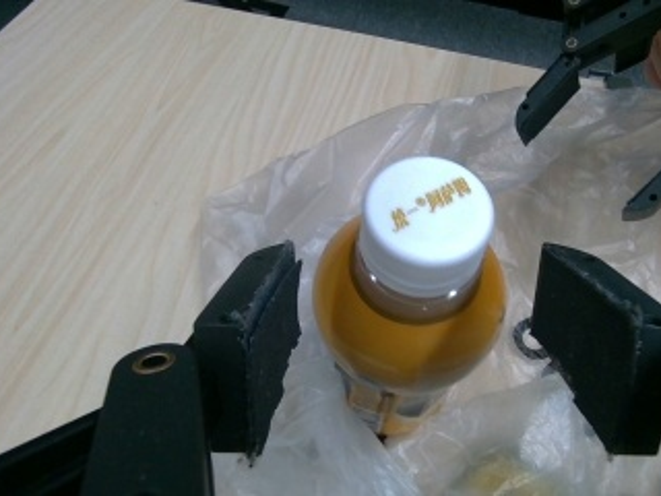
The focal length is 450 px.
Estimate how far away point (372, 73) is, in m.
0.36
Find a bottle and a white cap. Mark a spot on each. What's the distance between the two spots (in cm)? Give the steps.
Bottle: pixel (410, 284), depth ≈ 10.1 cm
White cap: pixel (428, 205), depth ≈ 9.8 cm
Gap across the image ≈ 1.8 cm
Depth gap = 10.1 − 9.8 = 0.3 cm
Straight-line distance = √(gap across the image² + depth gap²) = √(1.8² + 0.3²) = 1.8 cm
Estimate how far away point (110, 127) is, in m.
0.33
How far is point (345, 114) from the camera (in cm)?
34.3
